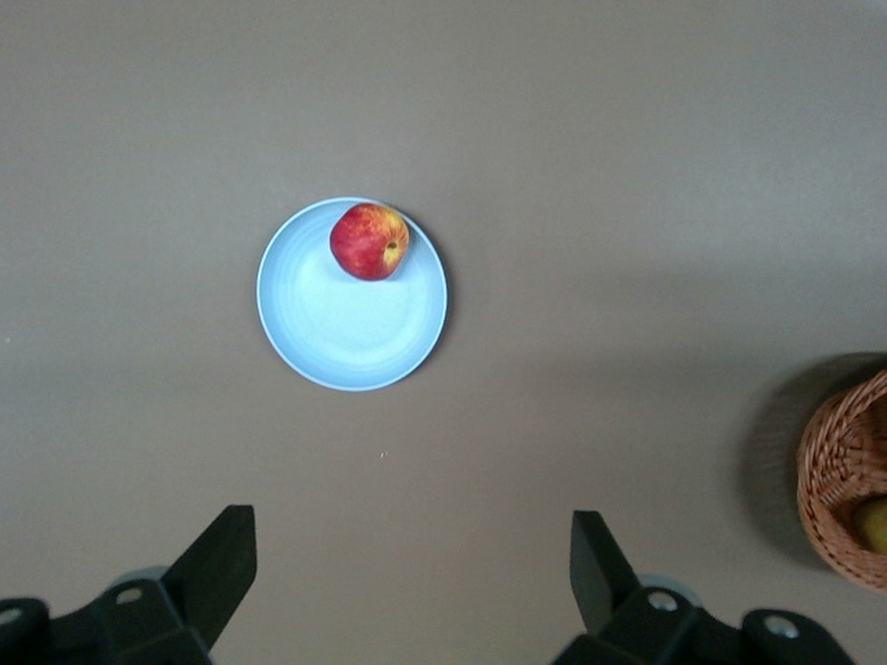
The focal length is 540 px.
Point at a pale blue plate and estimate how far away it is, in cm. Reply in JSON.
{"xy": [349, 333], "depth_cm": 57.9}
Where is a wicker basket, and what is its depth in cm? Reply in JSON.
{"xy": [841, 453], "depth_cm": 55.2}
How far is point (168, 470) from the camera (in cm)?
62.9
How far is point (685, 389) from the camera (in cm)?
56.9
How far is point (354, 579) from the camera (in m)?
0.636
